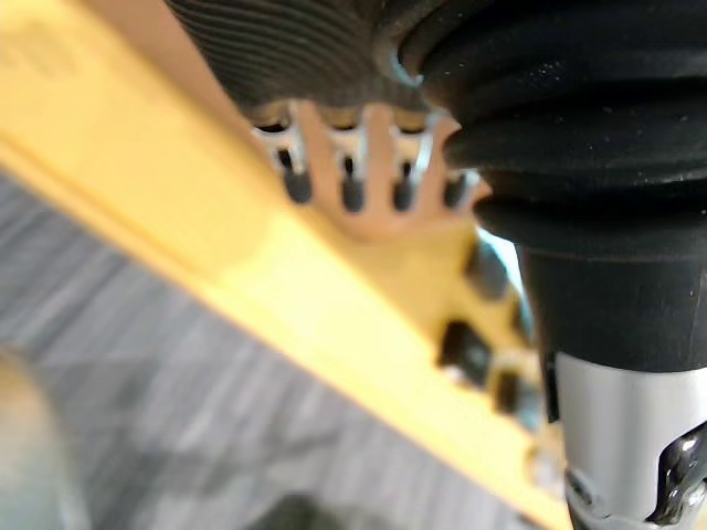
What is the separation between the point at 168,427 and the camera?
462 millimetres

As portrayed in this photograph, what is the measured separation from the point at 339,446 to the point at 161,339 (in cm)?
37.8

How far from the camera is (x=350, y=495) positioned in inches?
25.61

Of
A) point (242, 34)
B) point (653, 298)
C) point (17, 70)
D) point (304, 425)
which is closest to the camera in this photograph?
point (653, 298)

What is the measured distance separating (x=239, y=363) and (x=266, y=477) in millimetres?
190

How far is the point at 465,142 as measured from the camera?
0.210 ft

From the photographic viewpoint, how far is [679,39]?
0.039 metres

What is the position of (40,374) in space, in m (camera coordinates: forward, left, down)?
(0.383, 0.372, 0.113)

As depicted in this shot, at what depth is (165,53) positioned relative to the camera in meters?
0.284

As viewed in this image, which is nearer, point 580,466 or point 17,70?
point 580,466

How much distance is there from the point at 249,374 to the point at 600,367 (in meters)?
0.550

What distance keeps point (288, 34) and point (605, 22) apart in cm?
6.0

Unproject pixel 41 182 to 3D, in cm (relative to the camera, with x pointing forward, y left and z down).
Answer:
(26.0, 25.2, -7.4)

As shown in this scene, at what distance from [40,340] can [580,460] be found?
0.527 metres

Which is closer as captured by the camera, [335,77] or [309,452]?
[335,77]

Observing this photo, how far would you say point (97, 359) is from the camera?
42.1 centimetres

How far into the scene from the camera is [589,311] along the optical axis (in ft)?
0.199

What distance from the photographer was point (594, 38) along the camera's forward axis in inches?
1.64

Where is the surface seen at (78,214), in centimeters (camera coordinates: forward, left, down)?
(27.5, 23.4, -5.1)

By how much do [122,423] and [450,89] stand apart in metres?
0.539

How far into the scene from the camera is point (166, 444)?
0.458m

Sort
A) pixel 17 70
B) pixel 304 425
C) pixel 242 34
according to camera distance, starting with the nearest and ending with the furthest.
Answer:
pixel 242 34 → pixel 17 70 → pixel 304 425

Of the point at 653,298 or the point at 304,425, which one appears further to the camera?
the point at 304,425
